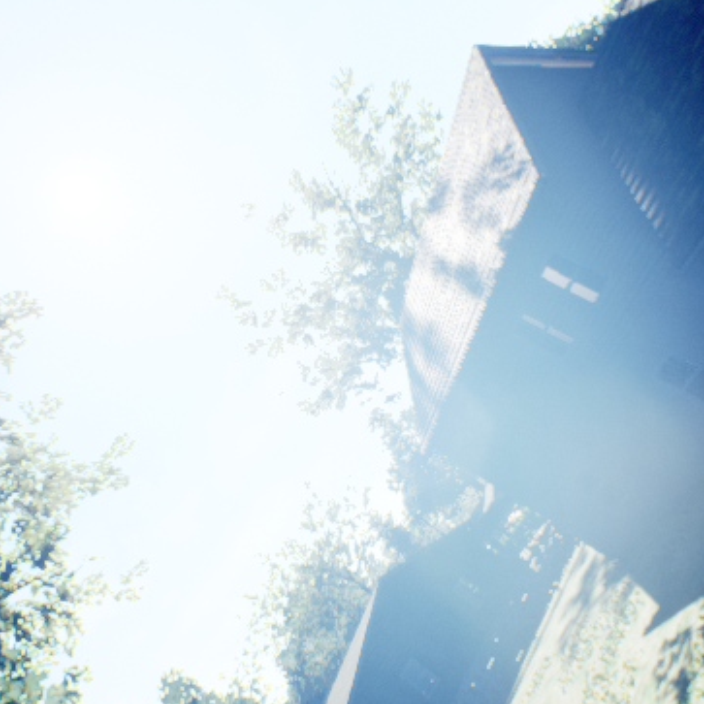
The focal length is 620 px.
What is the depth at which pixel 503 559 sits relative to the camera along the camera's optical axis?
33573 mm

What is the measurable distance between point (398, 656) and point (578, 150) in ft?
74.7

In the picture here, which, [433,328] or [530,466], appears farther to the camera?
[433,328]

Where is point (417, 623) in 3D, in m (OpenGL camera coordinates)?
(3.21, -13.02, -28.98)

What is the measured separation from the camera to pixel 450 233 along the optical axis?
19845 millimetres

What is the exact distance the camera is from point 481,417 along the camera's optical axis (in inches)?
764

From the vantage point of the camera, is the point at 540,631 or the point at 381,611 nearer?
the point at 540,631

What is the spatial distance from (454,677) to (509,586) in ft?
18.3

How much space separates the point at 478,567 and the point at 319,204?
2062cm

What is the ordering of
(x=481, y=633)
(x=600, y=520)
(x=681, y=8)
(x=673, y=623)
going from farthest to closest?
(x=481, y=633) > (x=600, y=520) > (x=681, y=8) > (x=673, y=623)

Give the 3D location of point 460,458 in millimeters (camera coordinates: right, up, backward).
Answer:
(3771, -3701, -21089)

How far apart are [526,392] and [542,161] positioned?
6310 mm

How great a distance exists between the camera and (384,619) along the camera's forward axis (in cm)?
2890

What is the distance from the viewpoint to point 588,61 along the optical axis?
64.3ft

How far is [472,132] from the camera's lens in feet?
60.1

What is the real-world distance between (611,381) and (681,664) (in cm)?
724

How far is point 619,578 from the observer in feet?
57.2

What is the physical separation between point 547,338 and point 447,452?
6324 mm

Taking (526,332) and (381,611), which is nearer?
(526,332)

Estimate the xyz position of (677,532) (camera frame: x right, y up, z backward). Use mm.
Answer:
(8082, -4482, -15024)

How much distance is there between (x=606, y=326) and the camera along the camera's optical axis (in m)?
15.2

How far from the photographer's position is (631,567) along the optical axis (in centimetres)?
1707

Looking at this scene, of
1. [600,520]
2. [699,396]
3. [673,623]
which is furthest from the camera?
[600,520]
